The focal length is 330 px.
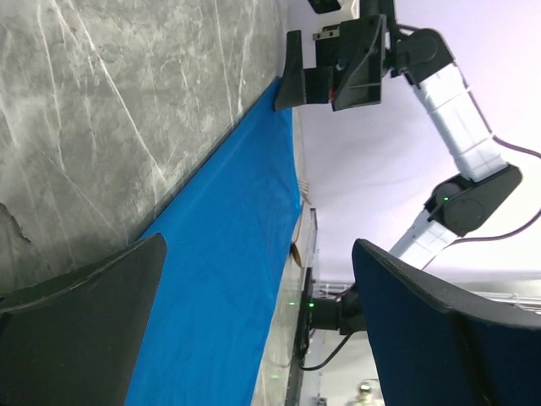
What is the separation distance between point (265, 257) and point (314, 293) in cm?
47.0

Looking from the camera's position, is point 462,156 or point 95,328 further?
point 462,156

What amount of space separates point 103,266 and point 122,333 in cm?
2.5

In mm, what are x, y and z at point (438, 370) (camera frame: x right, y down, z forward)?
(37, 37, 72)

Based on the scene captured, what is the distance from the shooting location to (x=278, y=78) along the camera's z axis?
47.1 centimetres

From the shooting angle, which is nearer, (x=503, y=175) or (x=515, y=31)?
(x=503, y=175)

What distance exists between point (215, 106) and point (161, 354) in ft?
0.57

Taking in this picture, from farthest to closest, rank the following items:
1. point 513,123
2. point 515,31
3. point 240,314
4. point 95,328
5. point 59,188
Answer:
point 513,123
point 515,31
point 240,314
point 59,188
point 95,328

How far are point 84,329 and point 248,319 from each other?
25.1 centimetres

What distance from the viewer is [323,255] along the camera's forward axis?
97.4 cm

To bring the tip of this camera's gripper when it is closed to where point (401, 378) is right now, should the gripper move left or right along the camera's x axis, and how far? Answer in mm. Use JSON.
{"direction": "right", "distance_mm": 43}

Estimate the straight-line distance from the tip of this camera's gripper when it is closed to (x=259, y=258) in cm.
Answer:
21.6

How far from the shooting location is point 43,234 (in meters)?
0.11

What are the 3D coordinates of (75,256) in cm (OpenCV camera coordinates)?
(-7.3, 1.9, 12.3)

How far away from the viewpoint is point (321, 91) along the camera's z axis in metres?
0.47

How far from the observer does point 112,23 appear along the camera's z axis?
0.14 metres

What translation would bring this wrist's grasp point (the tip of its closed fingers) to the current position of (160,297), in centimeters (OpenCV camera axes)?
(-5.2, 3.1, 2.4)

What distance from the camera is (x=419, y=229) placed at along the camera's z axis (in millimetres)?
562

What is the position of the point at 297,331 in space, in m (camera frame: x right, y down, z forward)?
(0.053, 0.234, 0.613)

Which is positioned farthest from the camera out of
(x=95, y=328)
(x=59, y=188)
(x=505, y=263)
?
(x=505, y=263)

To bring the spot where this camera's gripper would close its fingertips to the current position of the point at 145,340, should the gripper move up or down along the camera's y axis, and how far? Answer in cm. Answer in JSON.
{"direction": "down", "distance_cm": 4.9}

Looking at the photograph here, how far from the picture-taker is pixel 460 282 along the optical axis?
965 mm

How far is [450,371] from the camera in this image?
0.07 meters

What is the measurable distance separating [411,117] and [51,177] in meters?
0.70

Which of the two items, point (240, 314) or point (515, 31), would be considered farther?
point (515, 31)

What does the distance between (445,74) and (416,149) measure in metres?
0.28

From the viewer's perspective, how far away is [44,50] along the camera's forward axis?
0.362 feet
